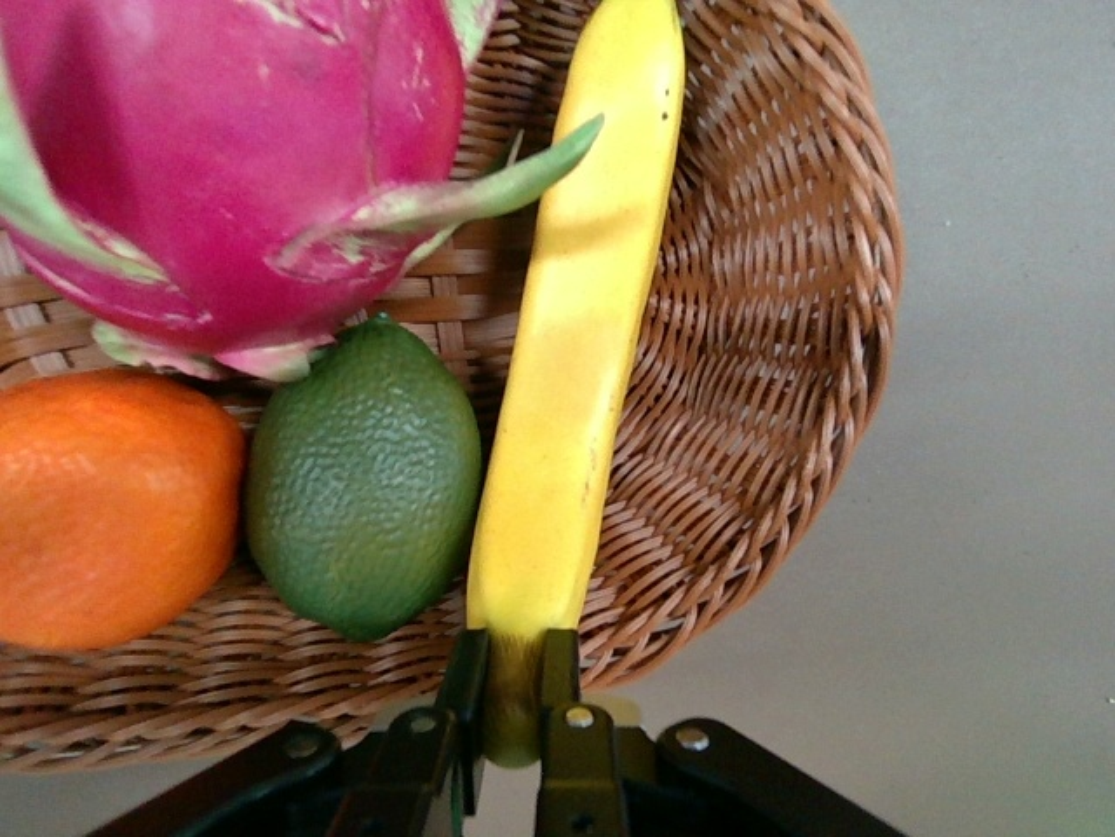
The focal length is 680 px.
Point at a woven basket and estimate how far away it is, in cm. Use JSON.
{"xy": [769, 323], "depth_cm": 21.3}
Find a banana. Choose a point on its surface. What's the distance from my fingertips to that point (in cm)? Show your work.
Where the fingertips would meet: pixel (517, 667), depth ~ 16.4 cm
Banana: pixel (598, 234), depth ~ 17.0 cm
Ahead = object depth - fingertip depth = 17.0 - 16.4 = 0.6 cm
Right of the fingertips ~ 2.0 cm
Down from the fingertips ~ -10.7 cm
Distance = sqrt(ahead**2 + right**2 + down**2) = sqrt(0.6**2 + 2.0**2 + (-10.7)**2) = 10.9 cm
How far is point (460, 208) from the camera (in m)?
0.128
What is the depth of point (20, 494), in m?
0.142
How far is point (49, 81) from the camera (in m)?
0.105
